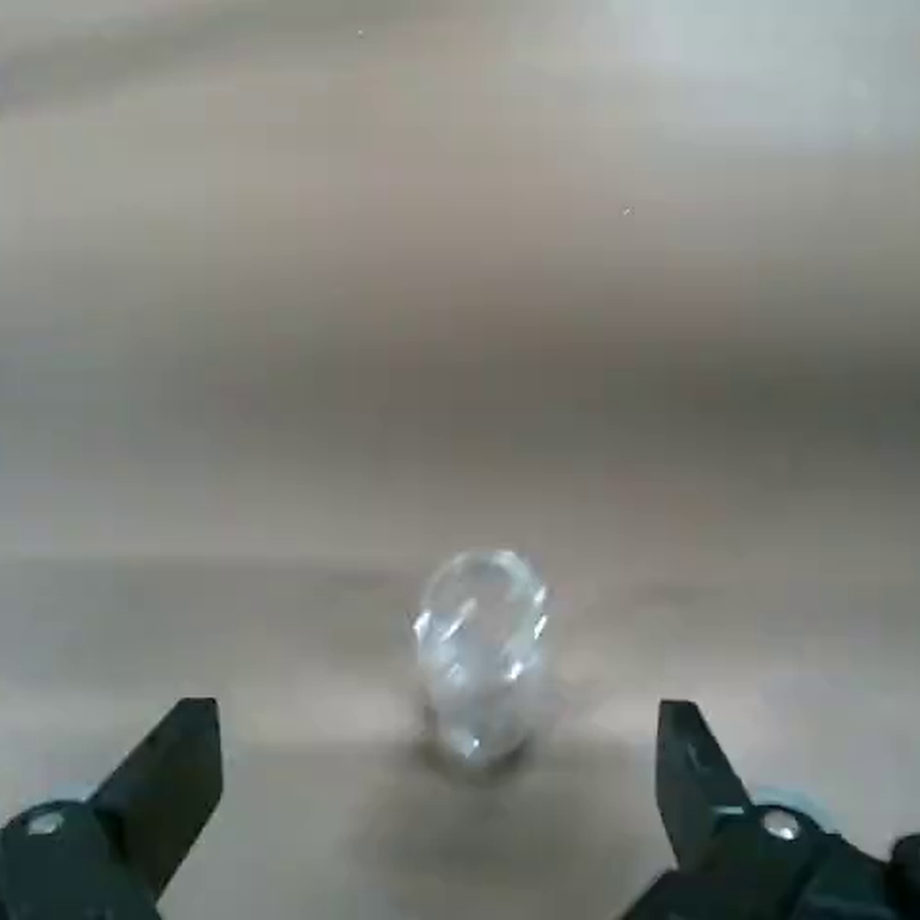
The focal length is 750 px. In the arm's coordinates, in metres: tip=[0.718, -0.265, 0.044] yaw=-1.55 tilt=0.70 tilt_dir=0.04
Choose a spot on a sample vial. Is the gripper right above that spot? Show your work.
Sample vial: at (482, 656)
Spot straight below the gripper: (457, 755)
Offset right in the picture ≈ 0.007 m
Offset up in the picture ≈ 0.026 m
Picture right, in the arm's axes = (cos(yaw), sin(yaw)) = (cos(-1.55), sin(-1.55)) = (0.021, -1.000)
Picture up, in the arm's axes = (-sin(yaw), cos(yaw)) = (1.000, 0.021)
Move = offset right × picture right + offset up × picture up = 0.007 × (0.021, -1.000) + 0.026 × (1.000, 0.021) = (0.026, -0.006) m
Goal = tip + move = (0.718, -0.265) + (0.026, -0.006) = (0.744, -0.271) m
Length of the move = √(0.026² + (-0.006)²) = 0.027 m
Lined up (within 0.02 m)? 0.027 ≥ 0.02, so no
